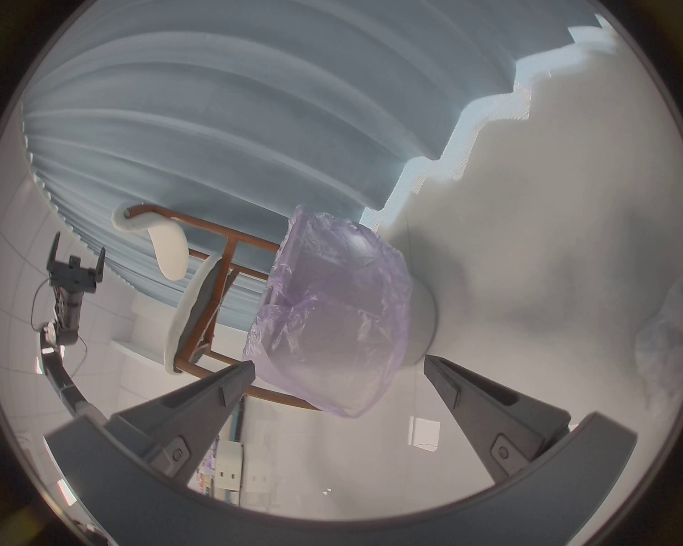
closest to cam between pixel x=332, y=197 and pixel x=438, y=177?
Pixel x=438, y=177.

closest to cam between pixel x=511, y=270 and pixel x=193, y=256?
Pixel x=511, y=270.

closest to cam between pixel x=322, y=198 and pixel x=393, y=126?
Pixel x=393, y=126.

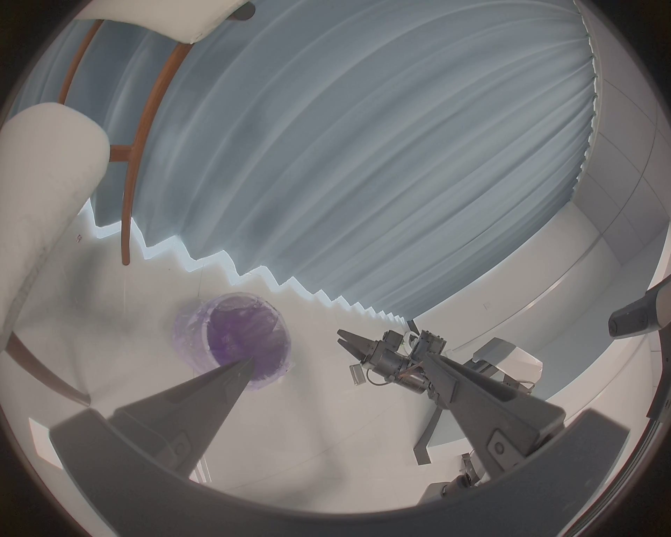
closest to cam between pixel x=495, y=328 and pixel x=343, y=188?
Pixel x=343, y=188.

closest to cam between pixel x=412, y=333 and pixel x=457, y=212?
Pixel x=457, y=212.

closest to cam between pixel x=476, y=300 and pixel x=218, y=277?
Pixel x=218, y=277.

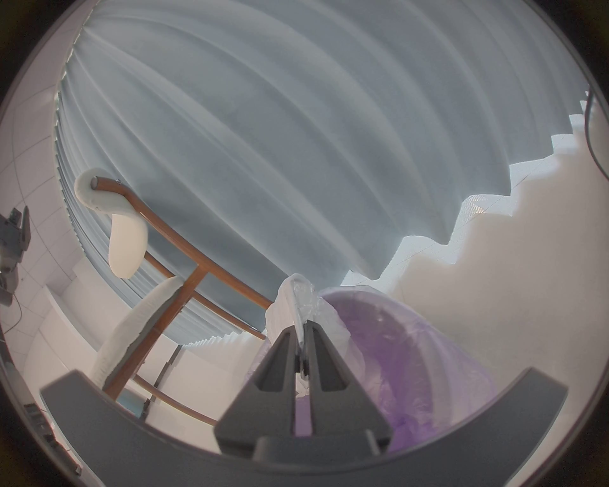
closest to cam between pixel x=433, y=301 and pixel x=435, y=239?
Pixel x=433, y=301.

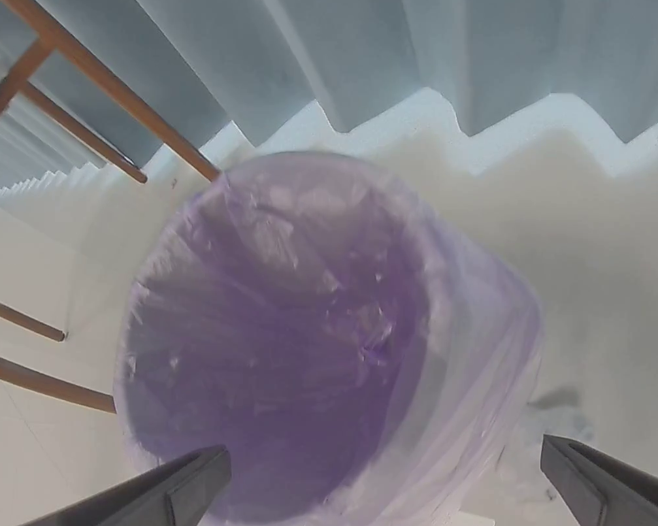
closest to cam between pixel x=419, y=184 and pixel x=548, y=413?
Pixel x=548, y=413.

